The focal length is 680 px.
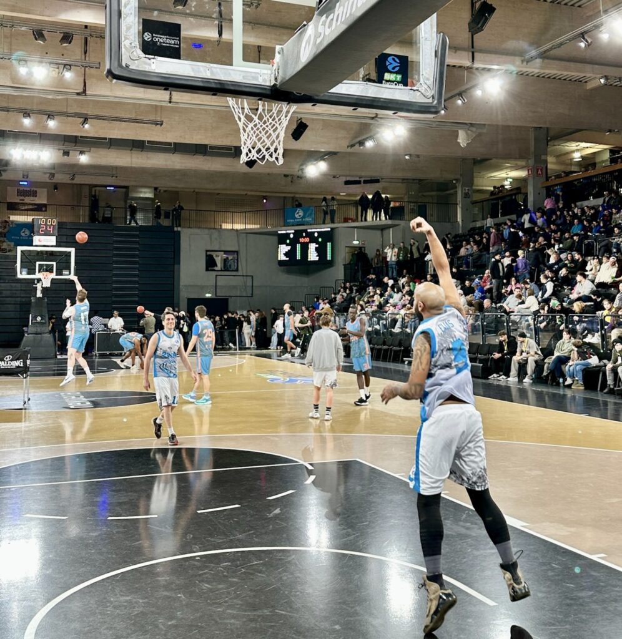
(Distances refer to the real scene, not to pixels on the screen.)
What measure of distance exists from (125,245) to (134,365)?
46.0ft

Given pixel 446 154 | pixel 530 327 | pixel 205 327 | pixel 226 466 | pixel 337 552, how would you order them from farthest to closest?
pixel 446 154 > pixel 530 327 > pixel 205 327 > pixel 226 466 > pixel 337 552

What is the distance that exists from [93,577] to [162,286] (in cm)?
3125

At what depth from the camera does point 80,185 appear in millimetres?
38062

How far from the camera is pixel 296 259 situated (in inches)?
1398

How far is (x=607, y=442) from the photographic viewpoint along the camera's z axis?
29.2 feet

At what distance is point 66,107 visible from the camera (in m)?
22.4

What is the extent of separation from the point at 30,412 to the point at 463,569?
9.21 meters

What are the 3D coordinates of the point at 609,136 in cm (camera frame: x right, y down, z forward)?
(1300, -797, 2956)

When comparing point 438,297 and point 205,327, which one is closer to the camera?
point 438,297

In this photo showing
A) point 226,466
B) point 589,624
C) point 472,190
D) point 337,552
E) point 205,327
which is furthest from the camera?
point 472,190

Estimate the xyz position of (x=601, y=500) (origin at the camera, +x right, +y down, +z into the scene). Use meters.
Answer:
(2.65, 1.65, 6.19)

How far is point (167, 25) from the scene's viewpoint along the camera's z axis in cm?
645

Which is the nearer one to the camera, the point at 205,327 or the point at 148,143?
the point at 205,327

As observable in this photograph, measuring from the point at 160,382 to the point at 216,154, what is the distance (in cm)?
2305

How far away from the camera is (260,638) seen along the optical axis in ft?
11.8

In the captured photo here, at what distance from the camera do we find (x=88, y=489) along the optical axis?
6.70 meters

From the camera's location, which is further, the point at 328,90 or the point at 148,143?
the point at 148,143

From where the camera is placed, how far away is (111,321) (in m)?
28.4

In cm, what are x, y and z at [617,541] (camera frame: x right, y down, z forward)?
(229, 166, 507)

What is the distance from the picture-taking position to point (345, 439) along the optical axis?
9211mm

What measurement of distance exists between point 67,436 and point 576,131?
27.6 meters

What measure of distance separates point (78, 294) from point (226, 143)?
1232 cm
